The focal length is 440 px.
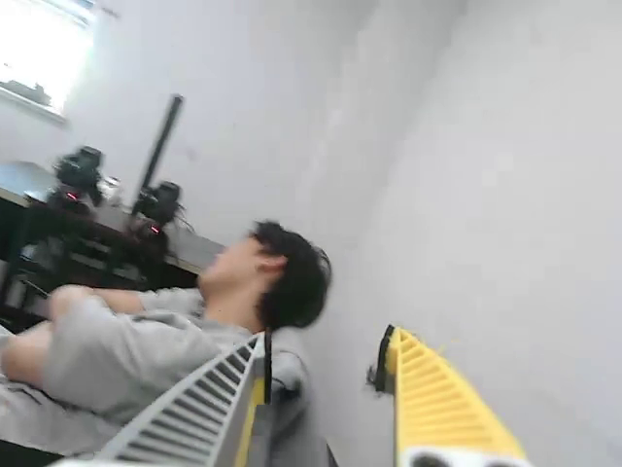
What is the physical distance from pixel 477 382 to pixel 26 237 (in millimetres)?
1109

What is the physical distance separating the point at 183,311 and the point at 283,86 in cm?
132.0

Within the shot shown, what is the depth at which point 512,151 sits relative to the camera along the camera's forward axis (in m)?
1.177

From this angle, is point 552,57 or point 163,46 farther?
point 163,46

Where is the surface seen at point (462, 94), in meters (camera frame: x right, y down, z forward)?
(0.540, -0.453, 1.489)

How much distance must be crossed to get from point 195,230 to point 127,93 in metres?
0.611

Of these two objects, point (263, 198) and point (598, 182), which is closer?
point (598, 182)

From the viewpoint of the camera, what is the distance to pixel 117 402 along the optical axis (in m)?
0.561

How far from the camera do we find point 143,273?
3.964 ft

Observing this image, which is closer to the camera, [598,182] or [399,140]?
[598,182]

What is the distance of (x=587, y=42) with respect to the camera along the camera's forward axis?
1056 millimetres

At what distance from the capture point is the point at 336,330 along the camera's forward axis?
167.2 centimetres

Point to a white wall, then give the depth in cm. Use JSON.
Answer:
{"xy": [505, 146], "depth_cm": 120.3}

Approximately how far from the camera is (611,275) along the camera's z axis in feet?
2.717

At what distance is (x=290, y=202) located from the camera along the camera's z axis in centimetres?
194.6

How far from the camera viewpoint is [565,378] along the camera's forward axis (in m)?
0.841

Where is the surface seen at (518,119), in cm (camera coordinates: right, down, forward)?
(58.7, -29.9, 120.0)

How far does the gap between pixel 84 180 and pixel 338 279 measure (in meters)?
1.047
